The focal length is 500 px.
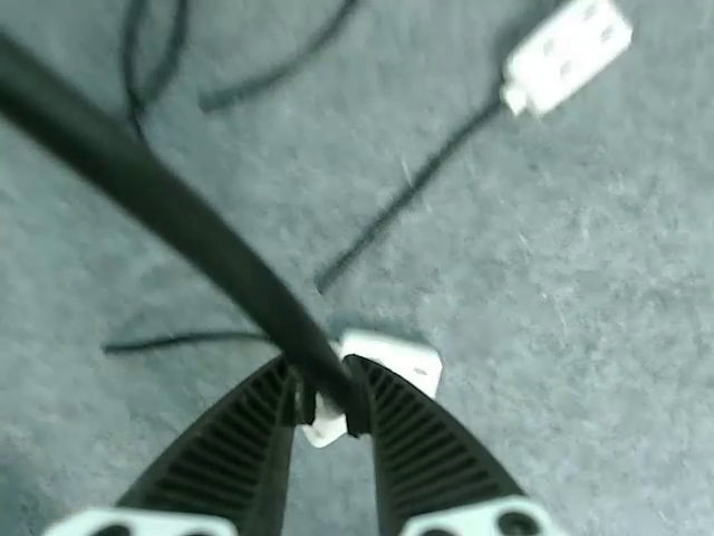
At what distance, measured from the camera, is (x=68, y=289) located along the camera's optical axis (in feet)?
0.85

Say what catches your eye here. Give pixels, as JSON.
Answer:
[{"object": "white two-prong plug", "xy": [385, 362]}]

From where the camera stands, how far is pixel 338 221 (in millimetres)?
251

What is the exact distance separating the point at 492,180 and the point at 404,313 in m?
0.08

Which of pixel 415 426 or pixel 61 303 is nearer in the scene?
pixel 415 426

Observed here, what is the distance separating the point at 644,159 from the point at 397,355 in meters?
0.15

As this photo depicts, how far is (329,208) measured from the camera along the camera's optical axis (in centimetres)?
25.1

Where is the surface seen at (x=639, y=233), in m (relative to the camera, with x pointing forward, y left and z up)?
(0.244, -0.130, 0.017)

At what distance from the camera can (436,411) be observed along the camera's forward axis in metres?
0.10

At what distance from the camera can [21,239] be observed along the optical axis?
0.26 meters

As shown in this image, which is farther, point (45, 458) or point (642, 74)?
point (45, 458)

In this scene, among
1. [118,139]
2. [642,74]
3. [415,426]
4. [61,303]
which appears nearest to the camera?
[118,139]

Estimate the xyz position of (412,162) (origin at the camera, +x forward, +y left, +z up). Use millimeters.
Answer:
(247, -21, 52)

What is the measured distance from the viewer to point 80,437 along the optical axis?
270mm

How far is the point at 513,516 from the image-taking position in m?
0.07

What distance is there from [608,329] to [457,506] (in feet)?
0.65

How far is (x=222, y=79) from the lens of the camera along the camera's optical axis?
247 mm

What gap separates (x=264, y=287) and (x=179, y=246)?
0.054ft
